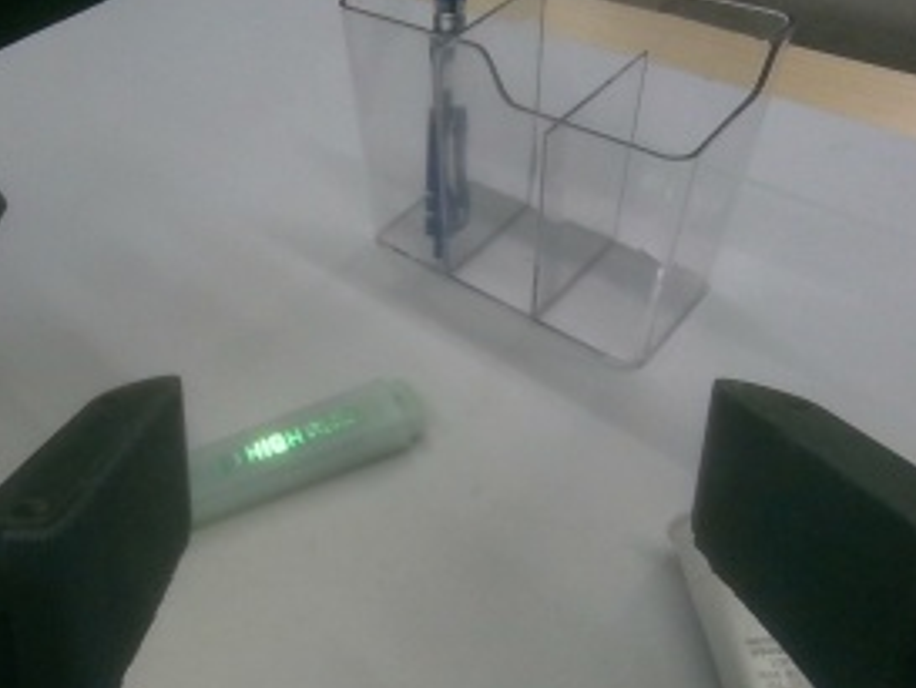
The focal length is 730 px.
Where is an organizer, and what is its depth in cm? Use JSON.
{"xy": [625, 115], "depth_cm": 24.3}
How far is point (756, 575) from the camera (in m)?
0.086
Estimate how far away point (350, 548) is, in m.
0.223
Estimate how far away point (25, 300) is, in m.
0.315
